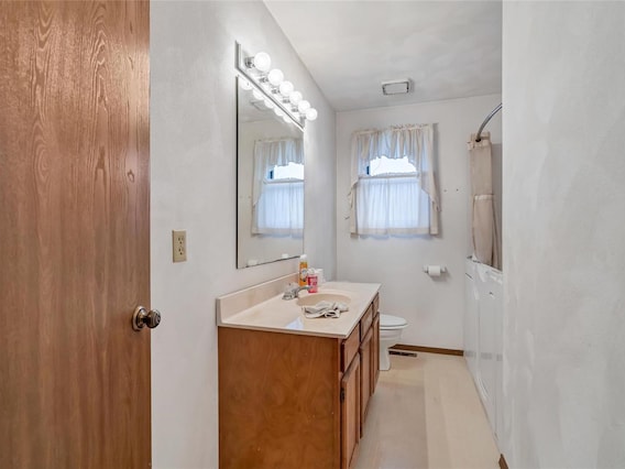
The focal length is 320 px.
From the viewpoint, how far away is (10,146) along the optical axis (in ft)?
1.90

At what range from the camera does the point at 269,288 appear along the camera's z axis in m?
1.83

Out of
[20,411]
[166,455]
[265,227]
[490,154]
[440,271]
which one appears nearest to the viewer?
[20,411]

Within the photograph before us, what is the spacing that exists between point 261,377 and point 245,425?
0.76 feet

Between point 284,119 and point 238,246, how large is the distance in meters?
0.95

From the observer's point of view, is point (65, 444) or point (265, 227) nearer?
point (65, 444)

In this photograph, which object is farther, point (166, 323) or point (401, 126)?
point (401, 126)

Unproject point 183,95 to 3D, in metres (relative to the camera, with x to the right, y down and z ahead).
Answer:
(-0.49, -0.53, 1.20)

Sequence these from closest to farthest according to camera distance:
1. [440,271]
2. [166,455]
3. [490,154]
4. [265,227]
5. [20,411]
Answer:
[20,411]
[166,455]
[265,227]
[490,154]
[440,271]

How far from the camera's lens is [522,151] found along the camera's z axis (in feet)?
3.78

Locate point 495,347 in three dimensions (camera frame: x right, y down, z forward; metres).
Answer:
(1.03, 0.63, 1.77)

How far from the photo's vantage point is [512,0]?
1241mm

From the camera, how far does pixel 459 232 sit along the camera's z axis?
3.03 metres

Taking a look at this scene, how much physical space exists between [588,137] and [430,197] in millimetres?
2384

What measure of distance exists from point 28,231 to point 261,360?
98 centimetres

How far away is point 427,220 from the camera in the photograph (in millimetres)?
3069

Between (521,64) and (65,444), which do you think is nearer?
(65,444)

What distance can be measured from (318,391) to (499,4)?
2.28 m

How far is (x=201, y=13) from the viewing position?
1.30 m

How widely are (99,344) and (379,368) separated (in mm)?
2119

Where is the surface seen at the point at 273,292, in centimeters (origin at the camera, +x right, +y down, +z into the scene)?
(-23, 34, 188)

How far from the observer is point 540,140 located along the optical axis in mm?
978

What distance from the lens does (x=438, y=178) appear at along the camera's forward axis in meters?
3.07
